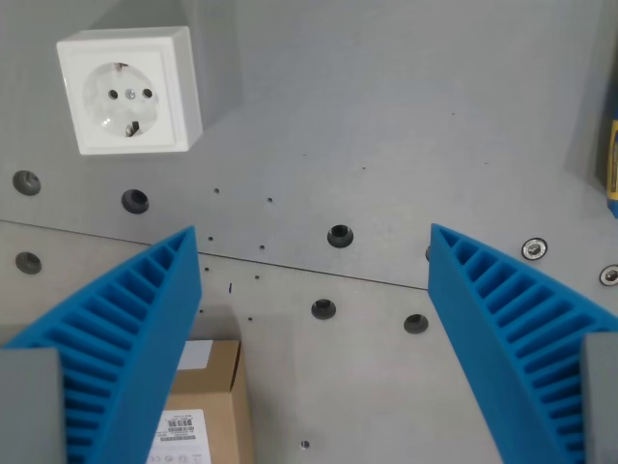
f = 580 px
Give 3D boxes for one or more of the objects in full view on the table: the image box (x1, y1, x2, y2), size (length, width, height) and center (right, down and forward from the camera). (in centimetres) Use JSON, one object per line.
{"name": "white power socket", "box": [57, 26, 203, 155], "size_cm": [6.3, 6.2, 5.1], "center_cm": [-9.8, -8.2, 33.7]}

